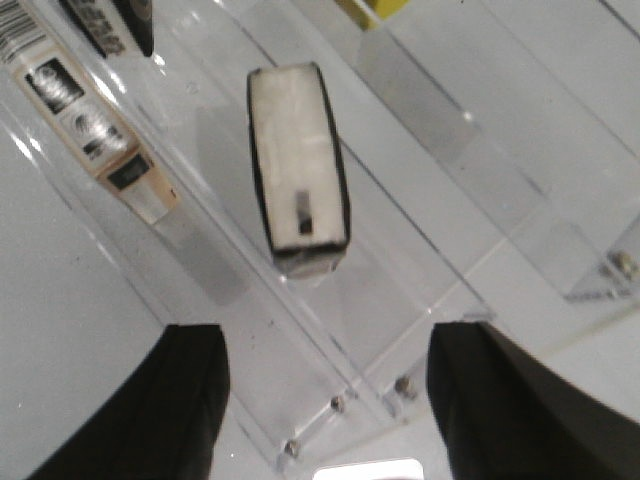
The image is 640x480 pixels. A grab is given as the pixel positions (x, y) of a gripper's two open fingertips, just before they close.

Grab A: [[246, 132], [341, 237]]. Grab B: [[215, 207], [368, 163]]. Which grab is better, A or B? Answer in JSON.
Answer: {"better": "B", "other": "too_narrow"}

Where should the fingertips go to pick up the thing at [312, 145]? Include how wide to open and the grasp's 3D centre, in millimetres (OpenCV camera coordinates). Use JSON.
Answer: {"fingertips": [[220, 193], [363, 175]], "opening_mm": 50, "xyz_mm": [-8, -16, 172]}

